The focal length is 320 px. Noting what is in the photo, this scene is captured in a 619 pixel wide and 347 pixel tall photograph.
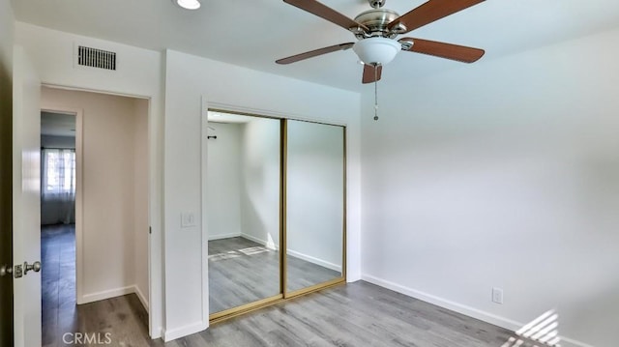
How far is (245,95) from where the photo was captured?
3164mm

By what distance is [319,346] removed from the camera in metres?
2.61

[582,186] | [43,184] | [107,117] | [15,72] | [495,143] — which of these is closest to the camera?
[15,72]

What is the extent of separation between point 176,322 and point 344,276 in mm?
2133

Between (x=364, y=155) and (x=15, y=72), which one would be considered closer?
(x=15, y=72)

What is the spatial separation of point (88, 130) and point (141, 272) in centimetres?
169

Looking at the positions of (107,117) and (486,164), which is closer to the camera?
(486,164)

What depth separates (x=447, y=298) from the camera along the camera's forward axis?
3.34m

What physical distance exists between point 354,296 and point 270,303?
972mm

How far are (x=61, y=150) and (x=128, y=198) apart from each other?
25.5 ft

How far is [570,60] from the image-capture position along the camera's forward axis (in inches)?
100

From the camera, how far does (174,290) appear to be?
2.76 m

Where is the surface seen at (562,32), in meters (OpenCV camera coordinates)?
(1.88, -1.05, 2.36)

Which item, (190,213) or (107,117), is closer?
(190,213)

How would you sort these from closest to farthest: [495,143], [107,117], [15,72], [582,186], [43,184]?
[15,72] < [582,186] < [495,143] < [107,117] < [43,184]

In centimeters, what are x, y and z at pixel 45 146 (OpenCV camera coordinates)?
(-759, -78, 914)

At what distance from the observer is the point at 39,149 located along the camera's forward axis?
208cm

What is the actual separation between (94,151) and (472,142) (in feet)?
13.4

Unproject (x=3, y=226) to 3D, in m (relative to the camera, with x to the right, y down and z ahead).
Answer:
(-1.78, 0.31, 1.84)

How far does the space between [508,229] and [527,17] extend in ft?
5.80

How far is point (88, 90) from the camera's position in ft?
8.02

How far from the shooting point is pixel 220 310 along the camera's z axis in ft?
10.4

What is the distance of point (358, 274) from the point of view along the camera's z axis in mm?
4223
